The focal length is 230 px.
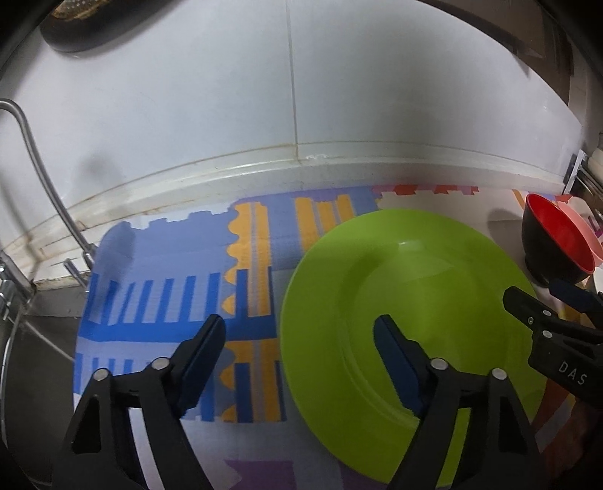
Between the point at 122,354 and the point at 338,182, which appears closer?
the point at 122,354

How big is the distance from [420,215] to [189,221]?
0.742 ft

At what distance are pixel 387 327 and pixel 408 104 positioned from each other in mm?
235

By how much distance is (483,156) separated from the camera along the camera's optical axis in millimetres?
240

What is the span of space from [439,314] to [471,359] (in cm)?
4.4

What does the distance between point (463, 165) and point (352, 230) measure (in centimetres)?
21.5

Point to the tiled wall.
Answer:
(294, 94)

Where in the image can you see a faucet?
(34,158)

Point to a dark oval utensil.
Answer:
[78,26]

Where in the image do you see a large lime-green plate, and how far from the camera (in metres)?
[414, 279], 0.165 metres

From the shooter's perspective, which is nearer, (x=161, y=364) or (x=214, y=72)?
(x=161, y=364)

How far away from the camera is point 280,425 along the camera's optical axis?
0.344 ft

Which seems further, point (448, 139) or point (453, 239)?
point (448, 139)

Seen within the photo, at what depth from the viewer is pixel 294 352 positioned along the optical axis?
0.119 meters

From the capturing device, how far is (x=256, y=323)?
15.2 centimetres

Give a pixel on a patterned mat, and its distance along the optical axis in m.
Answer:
[169, 264], 0.191 m

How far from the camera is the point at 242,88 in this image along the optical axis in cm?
16.9

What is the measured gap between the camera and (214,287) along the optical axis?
0.174m

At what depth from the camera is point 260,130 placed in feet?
0.667

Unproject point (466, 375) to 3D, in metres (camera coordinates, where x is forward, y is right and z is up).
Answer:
(0.063, 0.064, -0.046)

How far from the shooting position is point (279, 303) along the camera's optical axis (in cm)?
16.2

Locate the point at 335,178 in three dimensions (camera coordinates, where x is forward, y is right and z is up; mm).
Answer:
(237, 40, 84)
